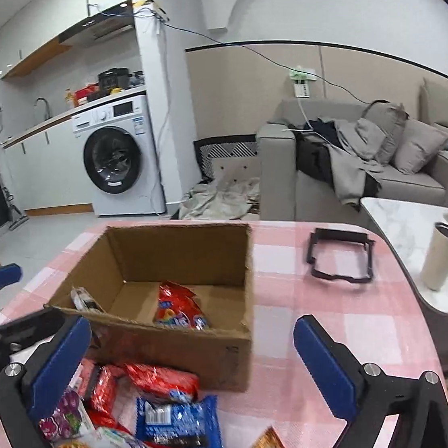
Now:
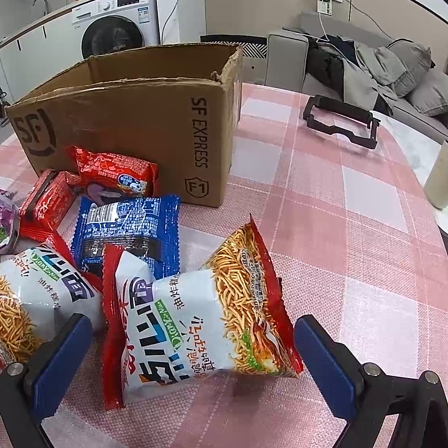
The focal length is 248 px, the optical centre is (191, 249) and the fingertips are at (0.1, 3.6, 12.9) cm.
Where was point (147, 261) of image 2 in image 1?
out of view
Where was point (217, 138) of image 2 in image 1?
[245, 364]
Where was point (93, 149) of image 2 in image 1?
[139, 360]
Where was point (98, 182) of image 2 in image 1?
[151, 392]
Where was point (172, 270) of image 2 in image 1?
out of view
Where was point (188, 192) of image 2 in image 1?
[221, 384]
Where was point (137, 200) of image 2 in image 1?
[185, 406]
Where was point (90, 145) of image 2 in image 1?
[136, 356]
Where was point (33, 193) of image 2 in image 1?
[84, 381]
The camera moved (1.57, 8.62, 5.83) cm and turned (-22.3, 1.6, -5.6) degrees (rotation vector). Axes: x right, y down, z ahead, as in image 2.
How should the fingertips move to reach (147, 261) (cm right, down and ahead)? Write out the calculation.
Same point in image 1: out of view, so can't triangulate
Depth by eye ≈ 14.2 cm
Right of the camera = (x − centre x) × depth / focal length = (147 − 191) × 14.2 / 248 = -2.5 cm
Down from the camera = (y − centre y) × depth / focal length = (261 − 249) × 14.2 / 248 = 0.7 cm
Offset = (right, down, depth) − fingertips = (-2.5, 0.7, 14.2) − (0.1, 3.6, 12.9) = (-2.6, -2.9, 1.3) cm
Is that point where the fingertips would close? no
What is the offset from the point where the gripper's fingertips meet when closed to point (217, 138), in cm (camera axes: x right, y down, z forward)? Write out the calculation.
Same point in image 1: (245, 364)
Lens distortion: too large to triangulate
Depth by eye ≈ 13.9 cm
Right of the camera ≈ 1.6 cm
Down from the camera ≈ -6.7 cm
Offset = (right, down, depth) − fingertips = (1.6, -6.7, 13.9) − (0.1, 3.6, 12.9) = (1.5, -10.3, 1.0) cm
Is that point where the fingertips would close? no
